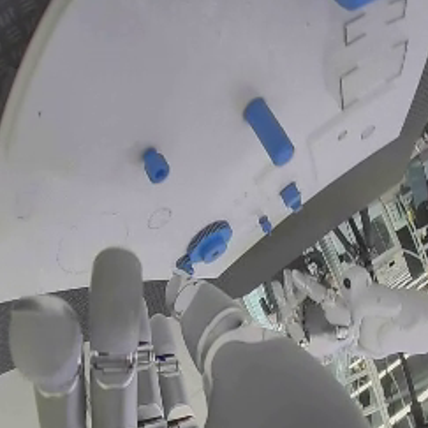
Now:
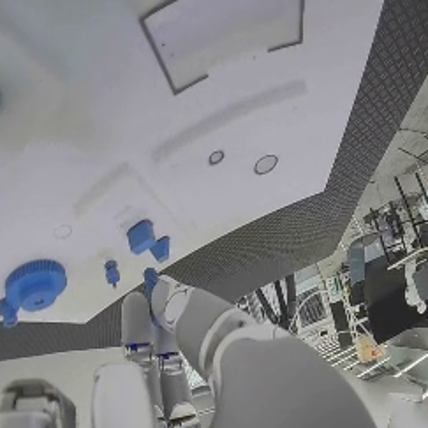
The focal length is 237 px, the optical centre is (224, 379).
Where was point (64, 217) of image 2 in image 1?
[246, 186]
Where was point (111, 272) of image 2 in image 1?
[265, 224]
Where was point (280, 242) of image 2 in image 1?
[366, 182]
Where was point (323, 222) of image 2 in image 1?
[397, 159]
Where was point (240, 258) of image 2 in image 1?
[335, 201]
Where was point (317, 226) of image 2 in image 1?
[393, 162]
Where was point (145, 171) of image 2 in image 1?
[302, 149]
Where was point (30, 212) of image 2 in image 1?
[229, 183]
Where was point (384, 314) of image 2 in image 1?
out of view
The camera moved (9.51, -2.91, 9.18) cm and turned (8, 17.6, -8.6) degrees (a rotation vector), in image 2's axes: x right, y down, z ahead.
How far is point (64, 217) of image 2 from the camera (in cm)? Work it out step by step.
Match in image 1: (246, 186)
Lens distortion: too large to triangulate
Depth ≈ 13.8 cm
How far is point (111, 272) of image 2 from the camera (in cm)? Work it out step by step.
Match in image 1: (265, 224)
Lens distortion: too large to triangulate
Depth ≈ 21.8 cm
